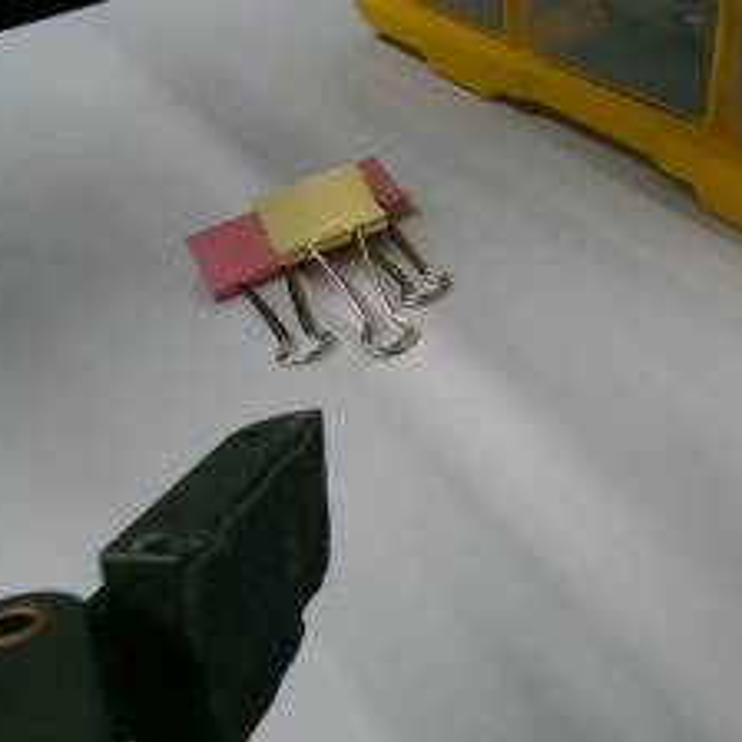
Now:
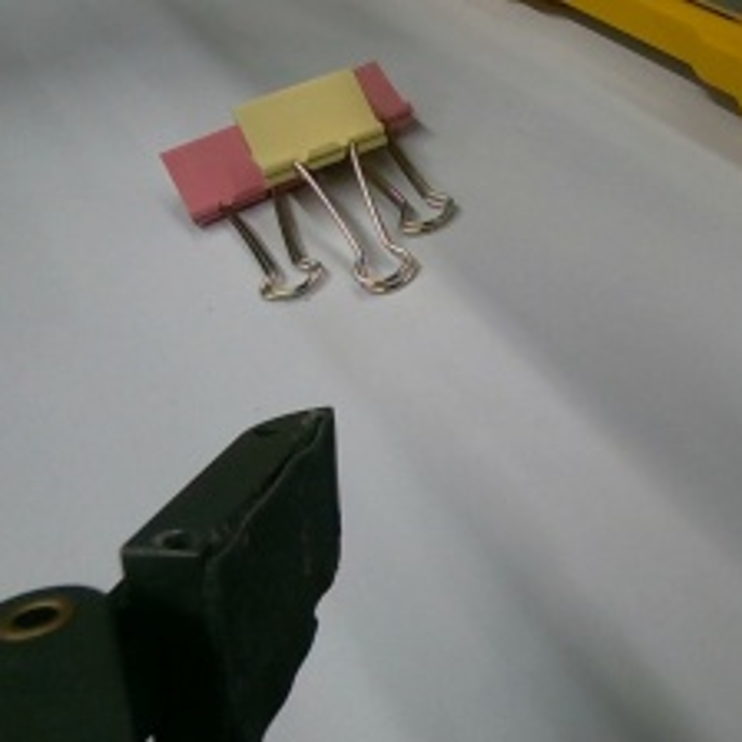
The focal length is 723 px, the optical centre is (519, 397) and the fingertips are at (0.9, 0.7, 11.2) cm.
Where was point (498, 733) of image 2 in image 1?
[498, 734]
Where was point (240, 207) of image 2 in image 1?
[255, 283]
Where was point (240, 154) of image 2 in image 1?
[257, 236]
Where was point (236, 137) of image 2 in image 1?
[254, 222]
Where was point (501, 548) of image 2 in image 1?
[496, 565]
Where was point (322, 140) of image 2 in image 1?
[331, 225]
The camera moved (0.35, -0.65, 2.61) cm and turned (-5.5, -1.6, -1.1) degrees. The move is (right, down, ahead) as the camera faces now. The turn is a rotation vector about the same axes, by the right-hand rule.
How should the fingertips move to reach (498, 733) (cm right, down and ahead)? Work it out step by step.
Match in image 1: (498, 734)
Lens distortion: small
Without the rotation = (498, 734) rotated by (5.5, 1.6, 1.1) degrees = (513, 652)
Disparity in y = 652 − 733 = -81 px
Pixels from centre = 652 − 397 = 255 px
Depth = (focal length × move down − pixels from centre × move ahead) / disparity = (723 × (-0.65) − 255 × 2.61) / (-81) = (-469.95 − 665.55) / (-81) = -1135.5 / (-81) = 14.0 cm
Right of the camera = (x − centre x) × depth / focal length = (498 − 519) × 14.0 / 723 = -0.4 cm
Down from the camera = (y − centre y) × depth / focal length = (733 − 397) × 14.0 / 723 = 6.5 cm
Offset = (right, down, depth) − fingertips = (-0.4, 6.5, 14.0) − (0.9, 0.7, 11.2) = (-1.3, 5.8, 2.8) cm
Between the fingers? no
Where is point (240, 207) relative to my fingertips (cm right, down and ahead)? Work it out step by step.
Match in image 1: (255, 283)
Lens distortion: small
Without the rotation = (255, 283) rotated by (5.5, 1.6, 1.1) degrees = (275, 207)
Disparity in x = 275 − 240 = 35 px
Pixels from centre = 275 − 519 = -244 px
Depth = (focal length × move right − pixels from centre × move ahead) / disparity = (723 × 0.35 − (-244) × 2.61) / 35 = (253.05 − (-636.84)) / 35 = 889.89 / 35 = 25.4 cm
Right of the camera = (x − centre x) × depth / focal length = (240 − 519) × 25.4 / 723 = -9.8 cm
Down from the camera = (y − centre y) × depth / focal length = (207 − 397) × 25.4 / 723 = -6.7 cm
Offset = (right, down, depth) − fingertips = (-9.8, -6.7, 25.4) − (0.9, 0.7, 11.2) = (-10.7, -7.4, 14.2) cm
Between the fingers? no
